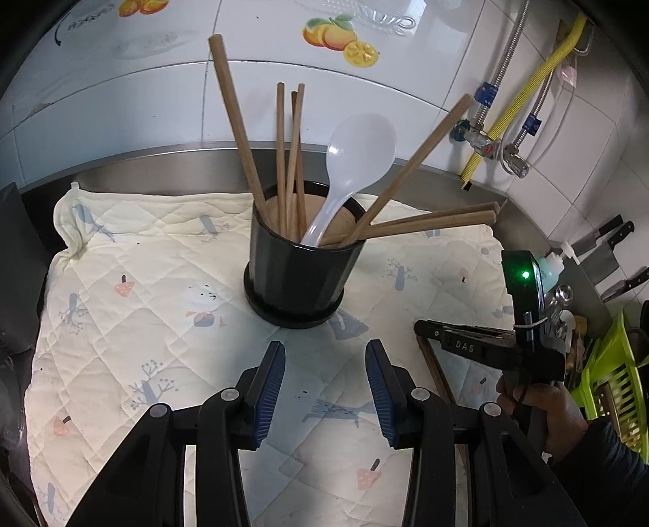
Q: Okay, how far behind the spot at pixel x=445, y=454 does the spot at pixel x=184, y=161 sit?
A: 19.0 centimetres
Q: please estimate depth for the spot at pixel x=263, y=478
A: 15.5 centimetres
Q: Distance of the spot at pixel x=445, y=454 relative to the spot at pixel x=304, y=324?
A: 20.9 centimetres
